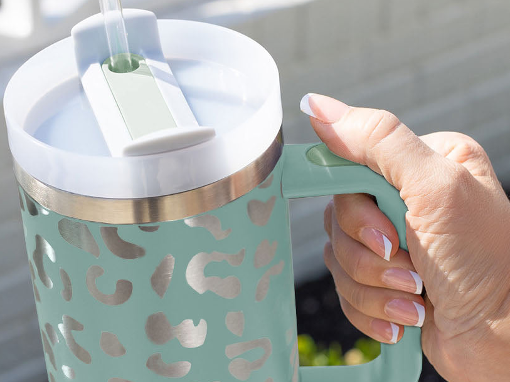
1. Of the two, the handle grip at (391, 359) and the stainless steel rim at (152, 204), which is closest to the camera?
The stainless steel rim.
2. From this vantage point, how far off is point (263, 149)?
55.2 centimetres.
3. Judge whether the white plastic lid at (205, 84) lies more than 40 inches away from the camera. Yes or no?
No.
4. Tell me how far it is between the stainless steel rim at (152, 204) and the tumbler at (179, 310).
4.6 centimetres.
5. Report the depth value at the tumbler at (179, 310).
56.0 centimetres.
